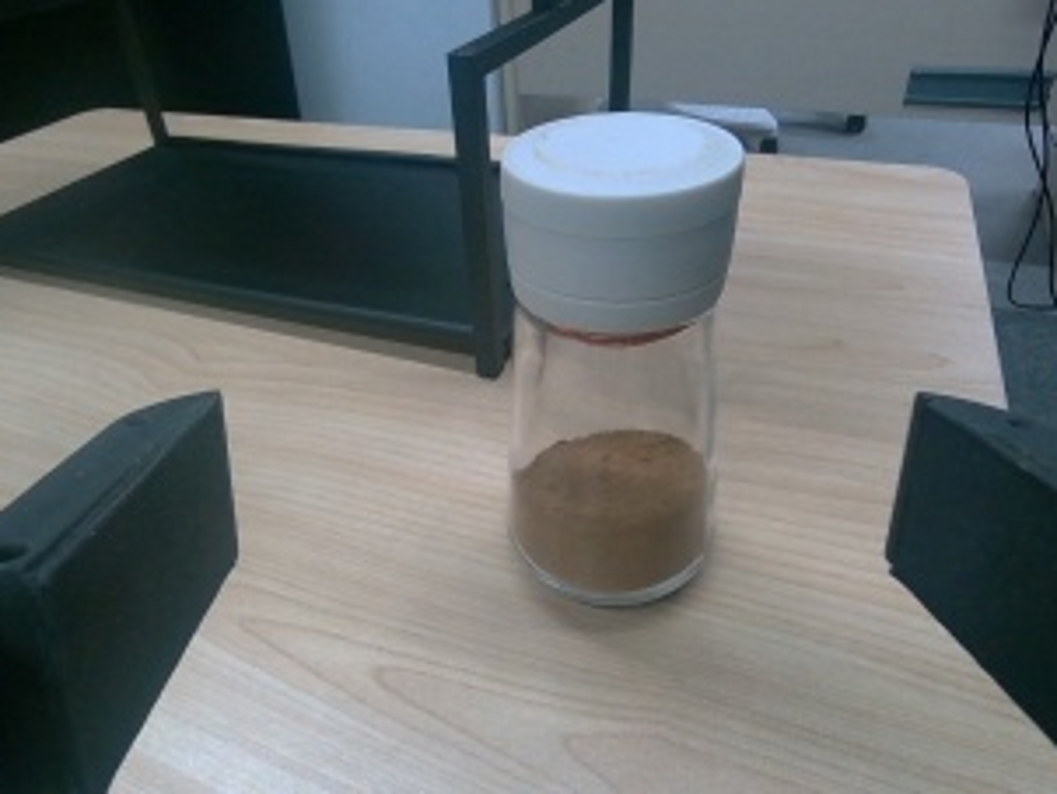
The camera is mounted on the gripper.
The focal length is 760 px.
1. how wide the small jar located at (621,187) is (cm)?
From the image, the width of the small jar located at (621,187) is estimated at 5.4 cm.
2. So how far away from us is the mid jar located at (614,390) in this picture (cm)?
The mid jar located at (614,390) has a depth from the camera of 20.3 cm.
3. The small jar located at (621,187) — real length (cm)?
The longest visible dimension of the small jar located at (621,187) is 14.8 cm.
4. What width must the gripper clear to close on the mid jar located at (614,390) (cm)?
The width across the mid jar located at (614,390) works out to 6.0 cm.
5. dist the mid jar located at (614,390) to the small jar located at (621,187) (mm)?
From the mid jar located at (614,390) to the small jar located at (621,187) it is 56 mm.
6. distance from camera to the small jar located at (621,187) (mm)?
The z-distance from the camera to the small jar located at (621,187) is 172 mm.
